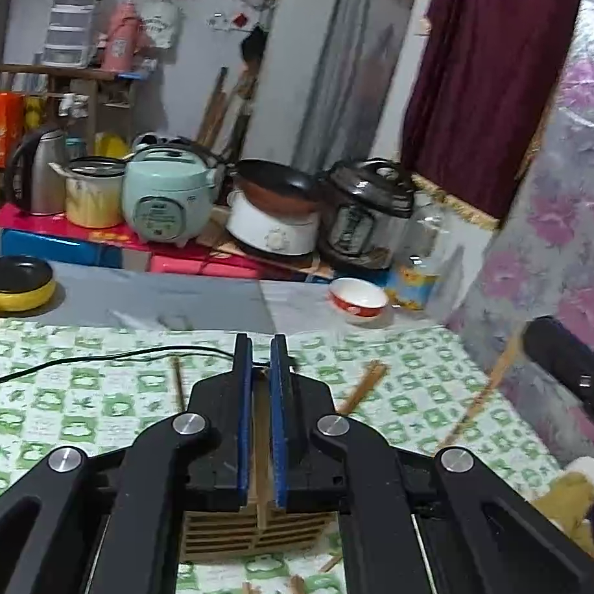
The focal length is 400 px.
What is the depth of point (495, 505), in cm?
5.1
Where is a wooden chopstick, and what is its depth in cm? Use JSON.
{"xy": [375, 371], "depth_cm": 32.2}
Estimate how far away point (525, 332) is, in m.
0.148
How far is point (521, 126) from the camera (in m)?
0.648
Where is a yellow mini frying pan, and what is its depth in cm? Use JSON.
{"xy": [11, 283], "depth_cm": 59.2}
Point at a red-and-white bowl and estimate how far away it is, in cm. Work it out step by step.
Location: (357, 297)
Opposite edges: (329, 286), (383, 310)
Size in the image = √((383 - 329)² + (310 - 286)²) = 59 px
Real size ≈ 12.1 cm
Distance = focal length · real size / size in the image = 400 · 12.1 / 59 = 82.0 cm
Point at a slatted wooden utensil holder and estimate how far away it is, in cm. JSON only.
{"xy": [260, 529], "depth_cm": 28.1}
